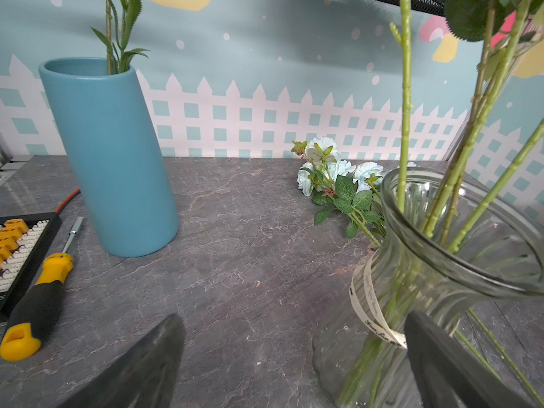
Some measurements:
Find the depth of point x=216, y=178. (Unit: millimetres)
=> Looks like 495mm.
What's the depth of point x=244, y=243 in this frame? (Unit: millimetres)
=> Depth: 372mm.
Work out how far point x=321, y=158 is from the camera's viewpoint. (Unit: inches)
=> I'd estimate 19.0in.
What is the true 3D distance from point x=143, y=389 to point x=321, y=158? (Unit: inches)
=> Estimated: 17.8in.
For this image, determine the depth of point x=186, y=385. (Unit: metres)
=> 0.235m or so.
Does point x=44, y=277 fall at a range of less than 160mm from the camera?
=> no
